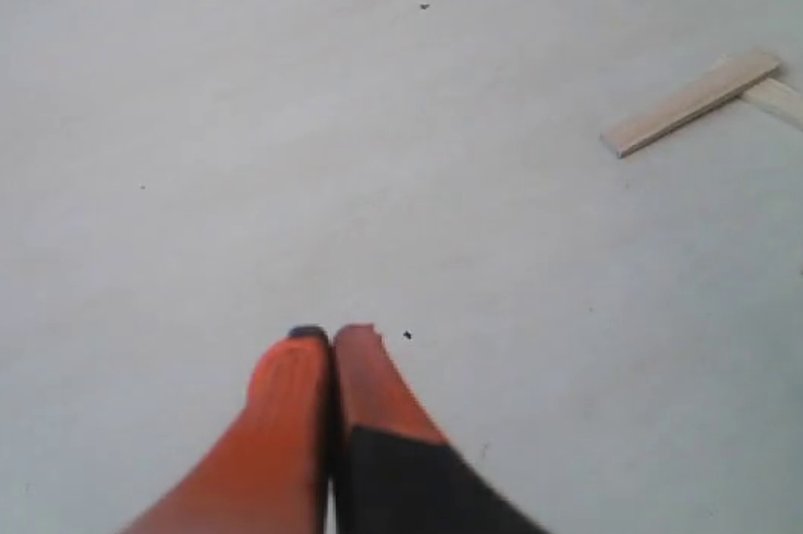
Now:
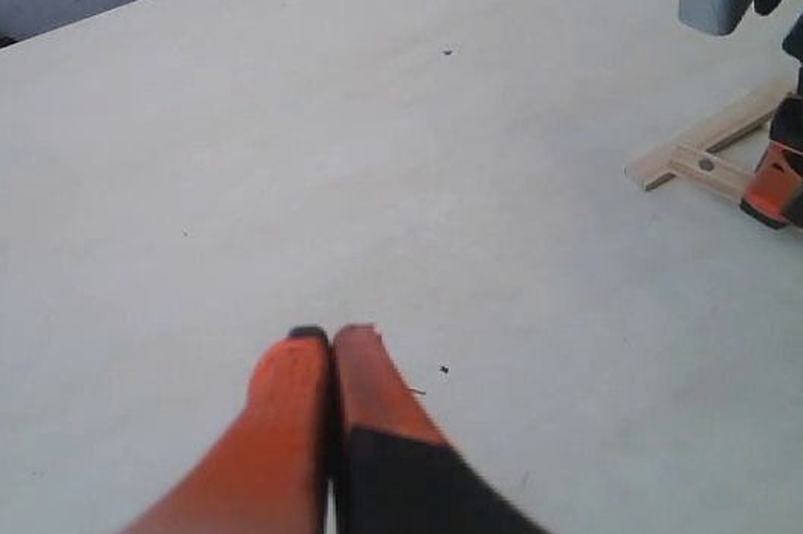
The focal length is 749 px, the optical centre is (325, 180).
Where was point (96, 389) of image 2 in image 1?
[48, 348]
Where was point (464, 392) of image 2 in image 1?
[430, 360]
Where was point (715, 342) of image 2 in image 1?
[683, 314]
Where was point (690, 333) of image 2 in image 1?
[659, 304]
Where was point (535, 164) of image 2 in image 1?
[510, 126]
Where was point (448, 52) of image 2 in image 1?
[424, 6]
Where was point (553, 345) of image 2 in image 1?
[521, 314]
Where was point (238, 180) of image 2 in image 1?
[203, 133]
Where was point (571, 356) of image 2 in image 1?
[539, 325]
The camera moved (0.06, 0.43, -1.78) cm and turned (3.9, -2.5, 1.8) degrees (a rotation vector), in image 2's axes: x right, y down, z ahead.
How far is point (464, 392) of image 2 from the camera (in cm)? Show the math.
In image 1: (430, 360)
Lens distortion: small
Corrected for the turn = (430, 360) rotated by (-3.9, 2.5, -1.8) degrees = (472, 412)
Shift in y = 412 - 392 = 20 px
Pixels from centre = 412 - 180 = 232 px
Depth = (focal length × move down - pixels from centre × move ahead) / shift = (749 × 0.43 - 232 × (-1.78)) / 20 = (322.07 - (-412.96)) / 20 = 735.03 / 20 = 36.8 cm
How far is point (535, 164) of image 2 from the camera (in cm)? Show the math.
In image 1: (510, 126)
Lens distortion: small
Corrected for the turn = (510, 126) rotated by (-3.9, 2.5, -1.8) degrees = (543, 170)
Shift in x = 543 - 535 = 8 px, too small to triangulate
Estimated depth ≈ 45.5 cm
